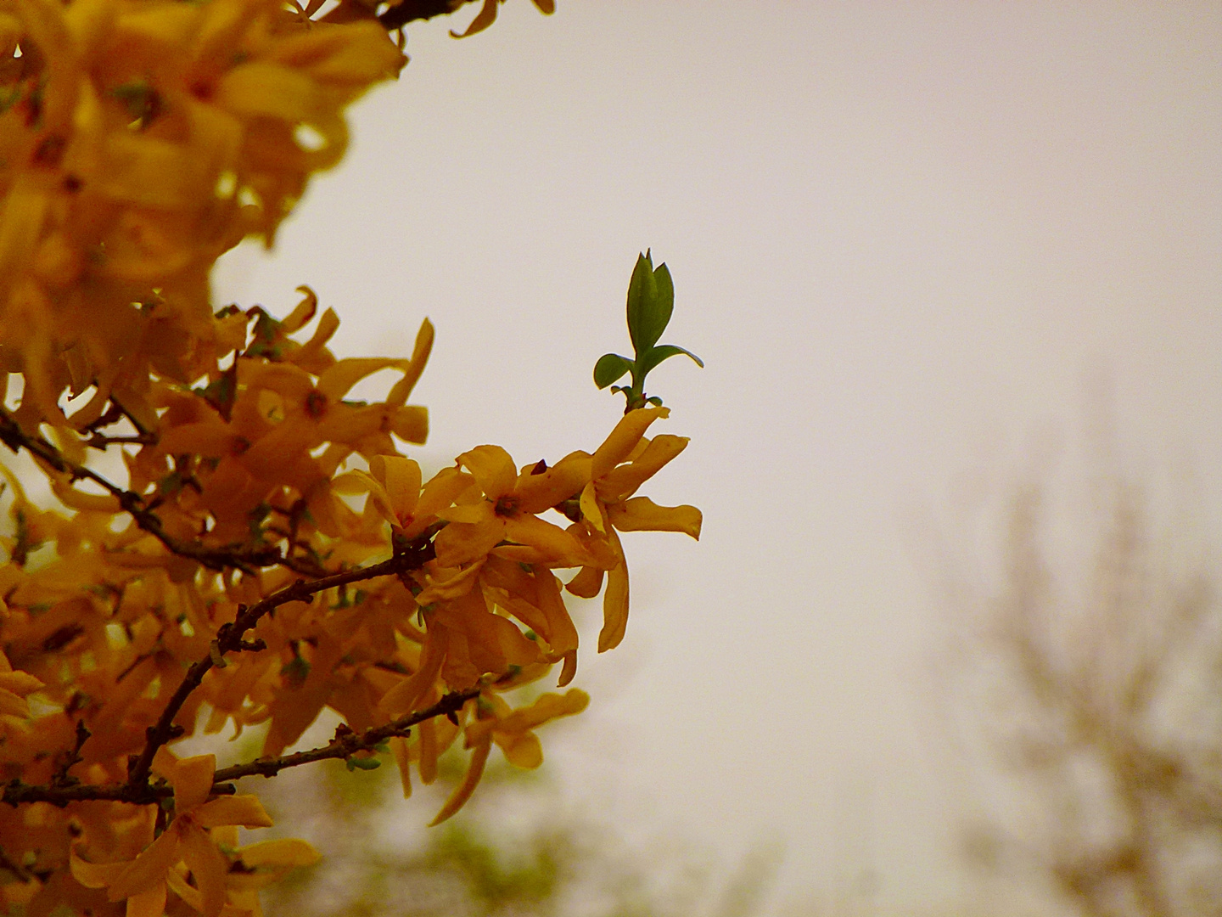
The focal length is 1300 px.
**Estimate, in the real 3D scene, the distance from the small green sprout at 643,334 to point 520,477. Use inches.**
1.4 inches

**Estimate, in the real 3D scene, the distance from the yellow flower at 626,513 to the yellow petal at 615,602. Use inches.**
0.5 inches

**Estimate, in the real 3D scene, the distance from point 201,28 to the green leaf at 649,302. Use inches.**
3.4 inches

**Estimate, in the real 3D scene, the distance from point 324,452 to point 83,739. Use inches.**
2.5 inches

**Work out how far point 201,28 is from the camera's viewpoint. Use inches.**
5.3 inches

